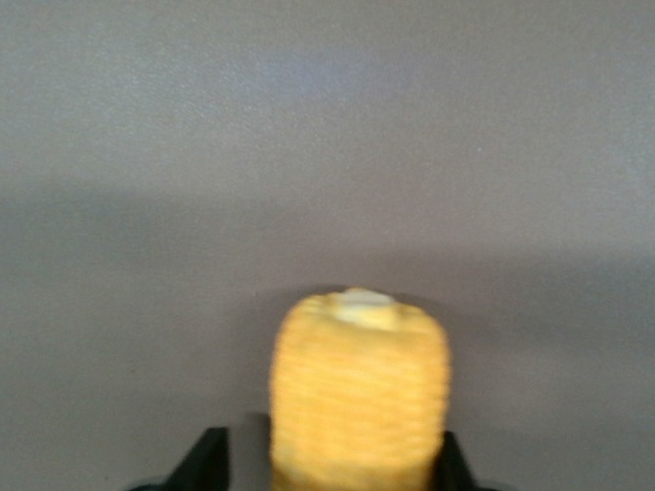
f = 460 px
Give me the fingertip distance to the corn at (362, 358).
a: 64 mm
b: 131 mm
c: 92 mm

a

